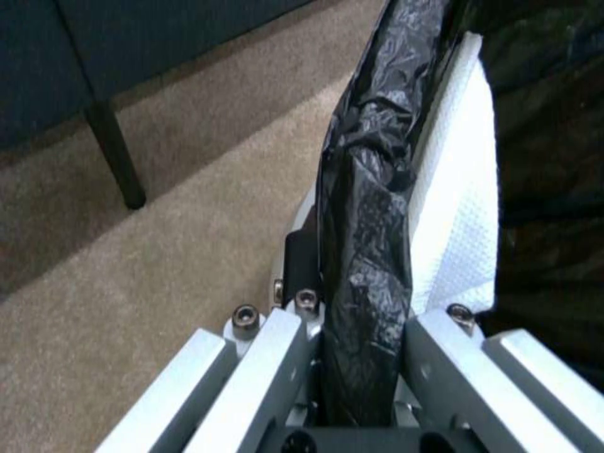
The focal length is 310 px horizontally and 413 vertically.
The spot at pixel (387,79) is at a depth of 10.8 cm.
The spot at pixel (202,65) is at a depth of 53.1 cm.
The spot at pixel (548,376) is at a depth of 6.8 cm.
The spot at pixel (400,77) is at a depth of 10.9 cm.
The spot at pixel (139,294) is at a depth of 39.8 cm.
